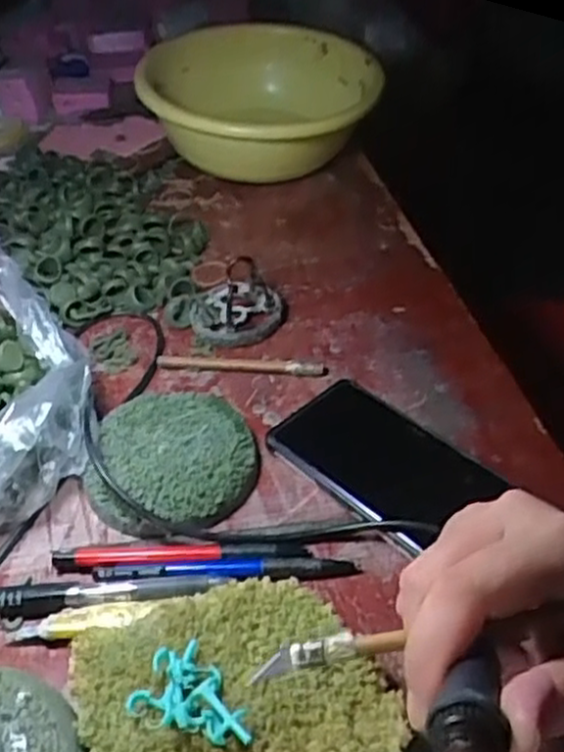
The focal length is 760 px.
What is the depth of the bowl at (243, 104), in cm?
74.1
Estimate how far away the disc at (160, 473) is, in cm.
47.2
